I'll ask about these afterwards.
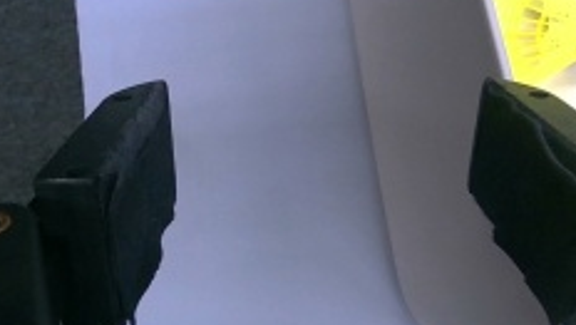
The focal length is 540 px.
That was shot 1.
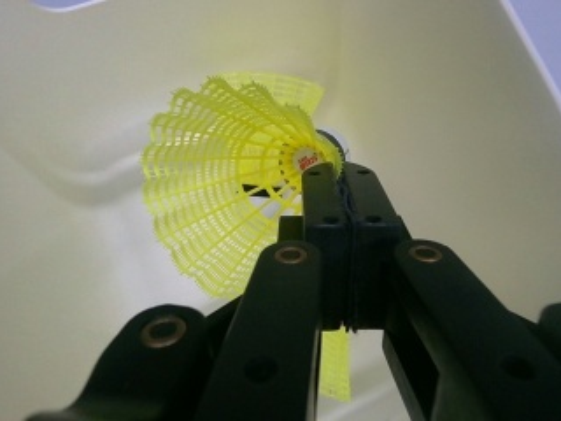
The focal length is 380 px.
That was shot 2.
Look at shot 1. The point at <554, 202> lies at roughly 83 mm from the camera.
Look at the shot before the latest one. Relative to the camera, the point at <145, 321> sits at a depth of 231 mm.
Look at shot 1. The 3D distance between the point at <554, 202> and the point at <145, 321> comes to 190 mm.
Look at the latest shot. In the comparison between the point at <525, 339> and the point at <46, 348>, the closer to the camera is the point at <525, 339>.
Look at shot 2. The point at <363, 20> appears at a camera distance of 173 mm.
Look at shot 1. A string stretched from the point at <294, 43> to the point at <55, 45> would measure 788 mm.
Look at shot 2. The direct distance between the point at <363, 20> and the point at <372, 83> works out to 30 mm.
